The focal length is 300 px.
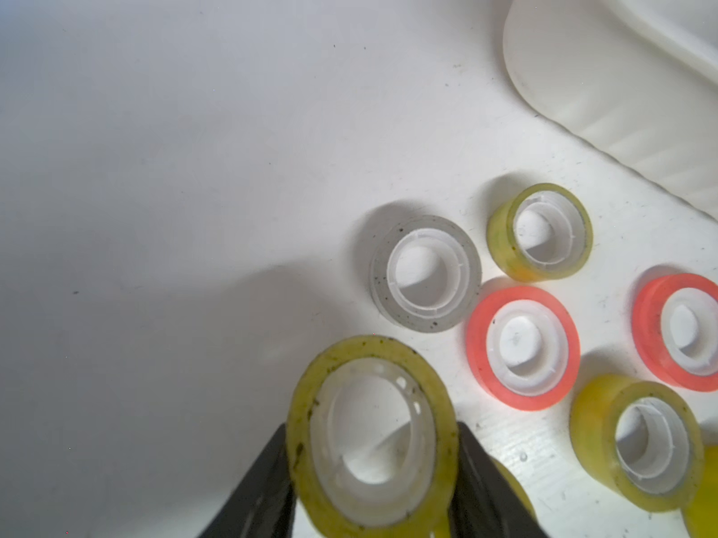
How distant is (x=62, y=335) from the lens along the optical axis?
12.9cm

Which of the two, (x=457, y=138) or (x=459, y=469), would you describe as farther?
(x=457, y=138)

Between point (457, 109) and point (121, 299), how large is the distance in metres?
0.178

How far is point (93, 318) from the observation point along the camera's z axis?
0.130 metres

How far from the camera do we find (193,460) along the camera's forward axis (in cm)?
12.6

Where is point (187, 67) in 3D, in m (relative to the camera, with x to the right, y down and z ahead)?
(-0.082, -0.091, 0.148)

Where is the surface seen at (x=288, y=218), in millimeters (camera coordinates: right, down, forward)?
(-32, -22, 142)

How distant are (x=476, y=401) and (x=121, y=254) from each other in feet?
0.549

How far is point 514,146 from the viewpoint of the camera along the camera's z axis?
0.508ft

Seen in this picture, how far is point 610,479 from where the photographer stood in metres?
0.122

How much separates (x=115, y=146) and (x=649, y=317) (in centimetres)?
26.2

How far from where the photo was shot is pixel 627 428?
0.141 m

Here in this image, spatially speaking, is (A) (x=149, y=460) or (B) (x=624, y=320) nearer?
(A) (x=149, y=460)

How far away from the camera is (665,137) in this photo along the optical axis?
0.126 meters

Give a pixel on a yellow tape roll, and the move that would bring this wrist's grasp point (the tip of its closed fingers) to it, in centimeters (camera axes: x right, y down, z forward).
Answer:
(370,438), offset (0.0, 2.0, 3.5)

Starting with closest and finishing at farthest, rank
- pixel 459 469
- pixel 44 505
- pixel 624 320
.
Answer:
pixel 459 469, pixel 44 505, pixel 624 320

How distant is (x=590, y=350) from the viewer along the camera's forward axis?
0.473 ft

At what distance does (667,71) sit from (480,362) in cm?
12.3
